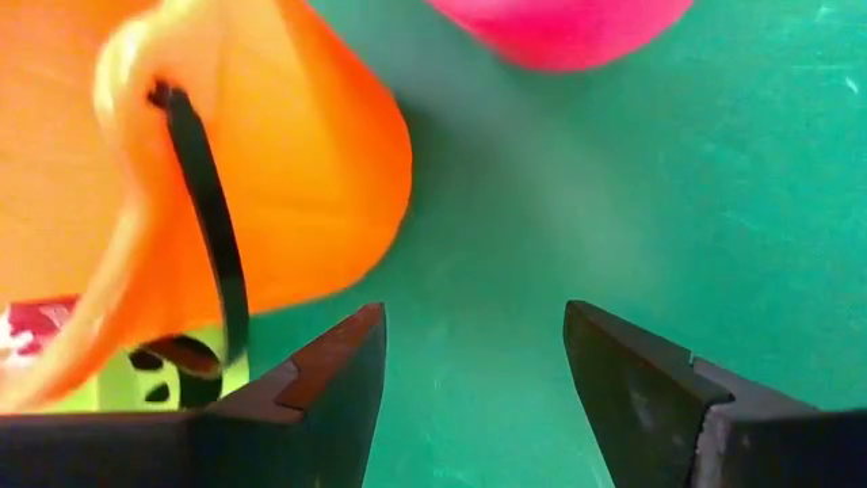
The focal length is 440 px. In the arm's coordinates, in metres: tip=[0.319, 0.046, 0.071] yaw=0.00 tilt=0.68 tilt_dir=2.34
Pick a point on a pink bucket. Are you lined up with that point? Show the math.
Pink bucket: at (579, 38)
Where the gripper would land if lowered straight down: (563, 310)
Offset right in the image ≈ 0.015 m
Offset up in the image ≈ 0.097 m
Image right, in the arm's axes = (cos(yaw), sin(yaw)) = (cos(0.00), sin(0.00)) = (1.000, 0.000)
Image up, in the arm's axes = (-sin(yaw), cos(yaw)) = (0.000, 1.000)
Move = offset right * image right + offset up * image up = 0.015 * (1.000, 0.000) + 0.097 * (0.000, 1.000) = (0.015, 0.097) m
New position = tip + move = (0.319, 0.046) + (0.015, 0.097) = (0.334, 0.143) m
Length of the move = sqrt(0.015^2 + 0.097^2) = 0.098 m
Lined up (within 0.02 m)? 0.098 >= 0.02, so no
